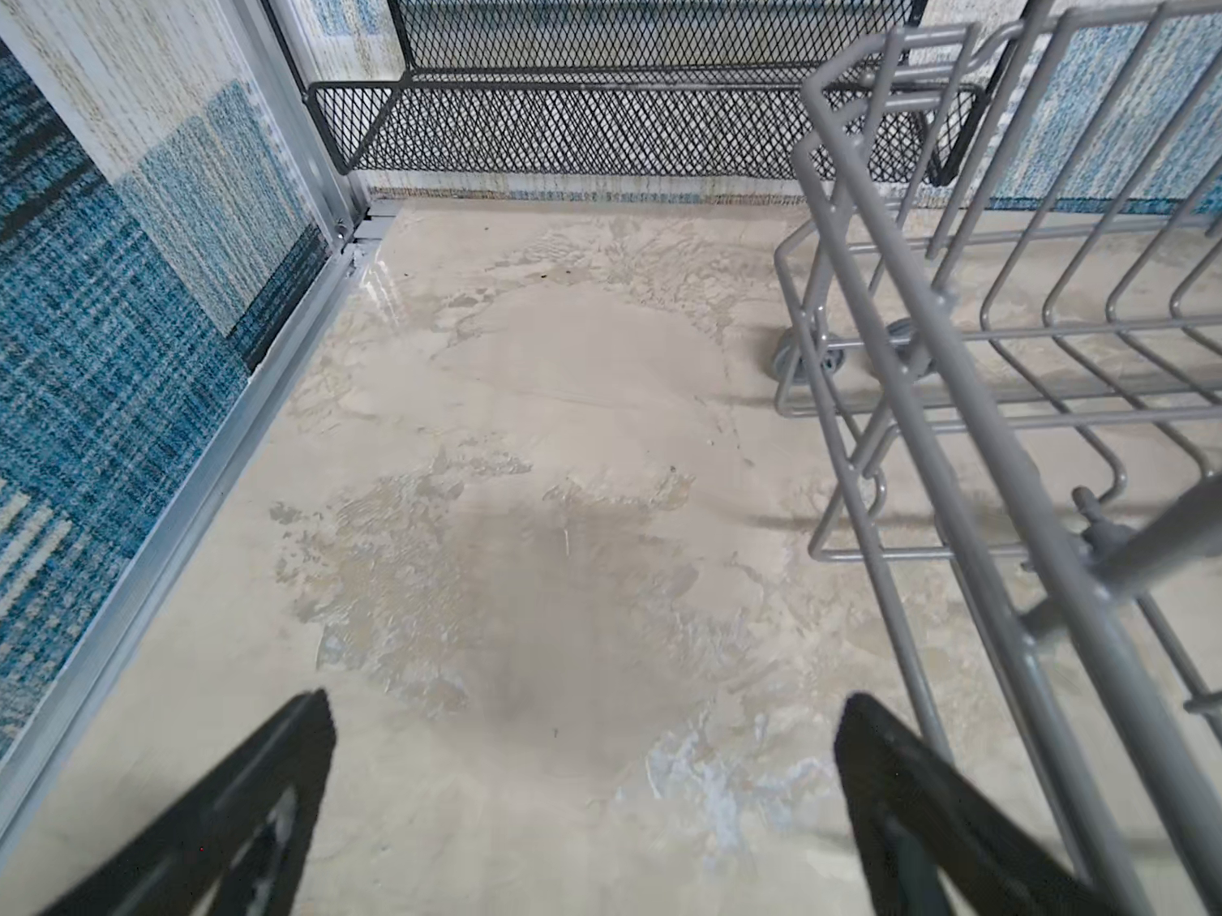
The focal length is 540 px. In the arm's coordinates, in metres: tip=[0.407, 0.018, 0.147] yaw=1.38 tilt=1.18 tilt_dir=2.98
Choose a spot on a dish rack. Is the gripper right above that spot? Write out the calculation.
Dish rack: pixel (1220, 357)
Going straight down, the gripper lands at: (603, 822)
Error right in the image ≈ 0.335 m
Error up in the image ≈ 0.182 m
Image right, in the arm's axes = (cos(yaw), sin(yaw)) = (cos(1.38), sin(1.38)) = (0.190, 0.982)
Image up, in the arm's axes = (-sin(yaw), cos(yaw)) = (-0.982, 0.190)
Move = error right * image right + error up * image up = 0.335 * (0.190, 0.982) + 0.182 * (-0.982, 0.190) = (-0.115, 0.364) m
Goal = tip + move = (0.407, 0.018) + (-0.115, 0.364) = (0.292, 0.382) m
Length of the move = sqrt((-0.115)^2 + 0.364^2) = 0.382 m
Lined up (within 0.02 m)? 0.382 >= 0.02, so no
